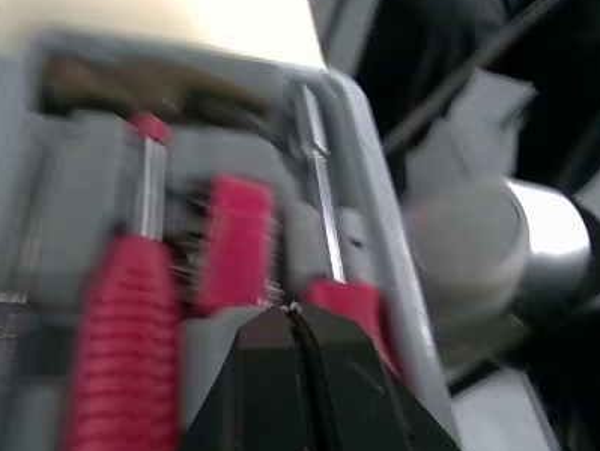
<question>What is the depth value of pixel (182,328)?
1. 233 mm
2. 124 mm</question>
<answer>2</answer>
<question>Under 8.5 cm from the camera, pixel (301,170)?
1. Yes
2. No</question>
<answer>2</answer>
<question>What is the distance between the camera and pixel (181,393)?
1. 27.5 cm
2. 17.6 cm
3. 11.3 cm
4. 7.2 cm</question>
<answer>3</answer>
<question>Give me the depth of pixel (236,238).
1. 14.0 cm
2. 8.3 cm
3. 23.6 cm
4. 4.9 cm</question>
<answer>1</answer>
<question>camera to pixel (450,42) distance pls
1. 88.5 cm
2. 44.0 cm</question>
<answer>1</answer>
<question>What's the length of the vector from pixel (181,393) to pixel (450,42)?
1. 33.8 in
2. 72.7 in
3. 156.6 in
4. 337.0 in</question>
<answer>1</answer>
